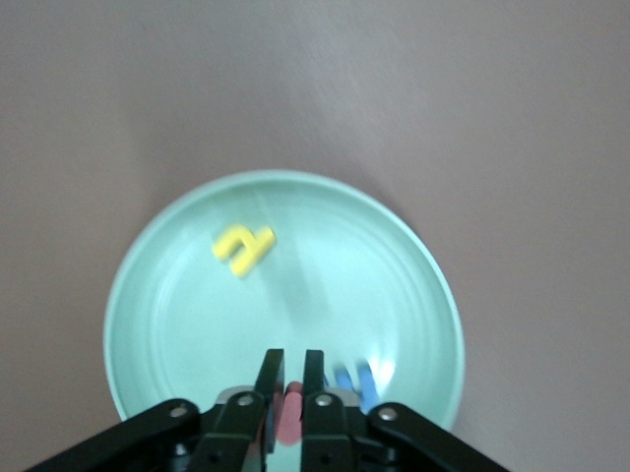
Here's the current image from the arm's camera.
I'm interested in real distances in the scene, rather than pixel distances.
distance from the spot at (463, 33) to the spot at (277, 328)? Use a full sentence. A string stretched from the spot at (463, 33) to the spot at (277, 328) would measure 0.202m.
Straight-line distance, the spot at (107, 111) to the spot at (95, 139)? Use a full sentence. distance from the spot at (107, 111) to the spot at (95, 139) is roughly 0.019m
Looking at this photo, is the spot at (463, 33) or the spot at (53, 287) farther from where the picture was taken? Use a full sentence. Between the spot at (53, 287) and the spot at (463, 33), the one that lies farther from the camera is the spot at (53, 287).
